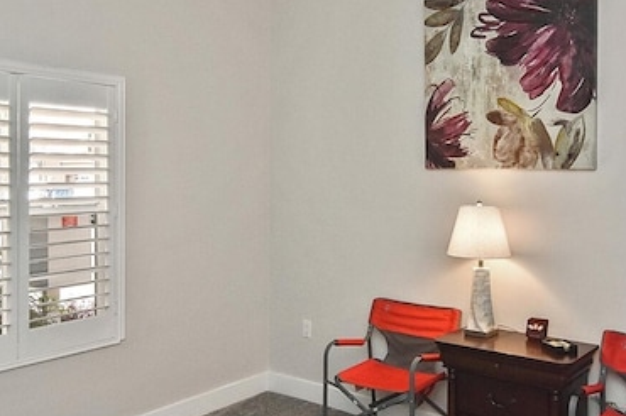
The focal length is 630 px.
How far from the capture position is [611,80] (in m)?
2.88

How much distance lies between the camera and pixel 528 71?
3131mm

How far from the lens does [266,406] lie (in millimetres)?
4239

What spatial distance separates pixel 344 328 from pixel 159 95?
184cm

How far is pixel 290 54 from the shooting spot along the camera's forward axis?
14.2ft

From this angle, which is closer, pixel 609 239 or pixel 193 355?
pixel 609 239

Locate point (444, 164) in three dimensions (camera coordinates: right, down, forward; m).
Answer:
(0.75, -0.25, 3.53)

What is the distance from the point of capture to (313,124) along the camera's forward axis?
13.8 ft

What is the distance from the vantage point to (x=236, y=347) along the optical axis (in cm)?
437

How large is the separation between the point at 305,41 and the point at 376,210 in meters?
1.27

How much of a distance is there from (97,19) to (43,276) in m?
1.38

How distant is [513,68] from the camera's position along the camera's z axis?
3.19 metres

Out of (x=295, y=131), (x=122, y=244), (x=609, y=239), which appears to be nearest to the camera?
(x=609, y=239)

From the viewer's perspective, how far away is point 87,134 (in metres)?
3.49

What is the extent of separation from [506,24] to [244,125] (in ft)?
6.25

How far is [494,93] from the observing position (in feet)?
10.8

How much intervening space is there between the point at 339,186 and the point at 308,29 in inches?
42.7

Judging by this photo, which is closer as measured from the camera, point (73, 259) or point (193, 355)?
point (73, 259)

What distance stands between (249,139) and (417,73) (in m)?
1.31

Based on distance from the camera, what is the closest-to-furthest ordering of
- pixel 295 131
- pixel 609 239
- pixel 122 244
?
1. pixel 609 239
2. pixel 122 244
3. pixel 295 131

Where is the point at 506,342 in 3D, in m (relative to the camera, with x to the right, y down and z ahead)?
(0.95, 0.66, 3.05)

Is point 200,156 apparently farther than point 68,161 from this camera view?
Yes

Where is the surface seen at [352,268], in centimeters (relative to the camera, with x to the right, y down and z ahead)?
(26, 38, 406)
